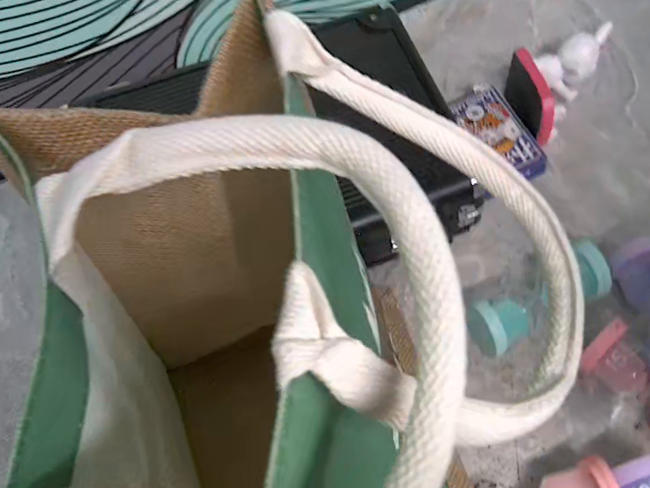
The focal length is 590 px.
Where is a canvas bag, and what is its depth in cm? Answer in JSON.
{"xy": [210, 307], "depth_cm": 35.4}
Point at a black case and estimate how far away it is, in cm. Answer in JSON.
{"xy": [368, 38], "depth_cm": 50.1}
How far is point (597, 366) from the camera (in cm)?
43.4
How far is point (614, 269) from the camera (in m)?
0.45
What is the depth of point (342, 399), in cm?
16.0
